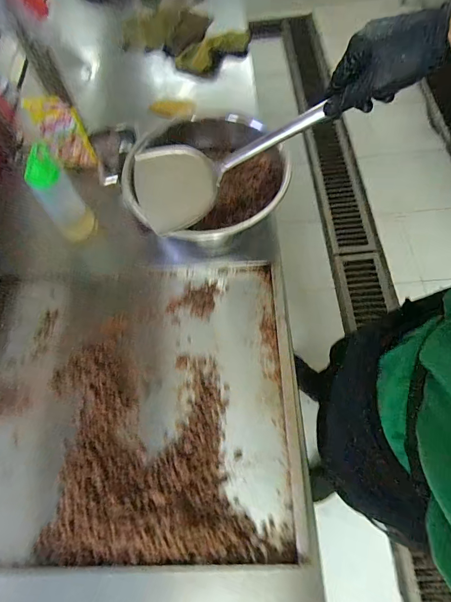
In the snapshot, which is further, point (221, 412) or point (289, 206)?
point (289, 206)

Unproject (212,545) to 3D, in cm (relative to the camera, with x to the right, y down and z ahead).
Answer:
(-1.9, 36.7, 52.4)

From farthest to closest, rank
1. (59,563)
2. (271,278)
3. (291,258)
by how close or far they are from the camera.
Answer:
(291,258) > (271,278) > (59,563)

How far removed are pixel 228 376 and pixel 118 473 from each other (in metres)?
0.246

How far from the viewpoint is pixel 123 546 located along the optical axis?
0.528 meters

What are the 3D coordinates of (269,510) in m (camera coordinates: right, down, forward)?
(0.070, 0.333, 0.556)

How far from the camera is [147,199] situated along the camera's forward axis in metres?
0.537

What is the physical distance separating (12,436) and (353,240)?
164.6 cm

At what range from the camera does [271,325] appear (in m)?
0.678

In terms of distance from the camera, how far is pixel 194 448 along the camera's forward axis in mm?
593

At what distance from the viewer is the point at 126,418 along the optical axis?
0.632m

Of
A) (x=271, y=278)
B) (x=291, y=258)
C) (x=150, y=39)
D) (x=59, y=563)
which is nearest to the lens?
(x=59, y=563)

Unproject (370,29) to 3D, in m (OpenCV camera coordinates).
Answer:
(0.156, -0.293, 0.376)

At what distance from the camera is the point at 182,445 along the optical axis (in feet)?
1.952

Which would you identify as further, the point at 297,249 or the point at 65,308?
the point at 297,249

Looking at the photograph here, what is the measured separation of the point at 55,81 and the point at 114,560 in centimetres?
94.4

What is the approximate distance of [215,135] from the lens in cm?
82.0

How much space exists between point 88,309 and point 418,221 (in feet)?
5.574

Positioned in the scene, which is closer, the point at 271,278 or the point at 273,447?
the point at 273,447

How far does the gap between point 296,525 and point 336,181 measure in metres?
1.680

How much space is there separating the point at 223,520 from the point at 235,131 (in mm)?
782

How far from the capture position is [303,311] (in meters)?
1.637

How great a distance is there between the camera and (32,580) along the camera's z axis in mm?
553
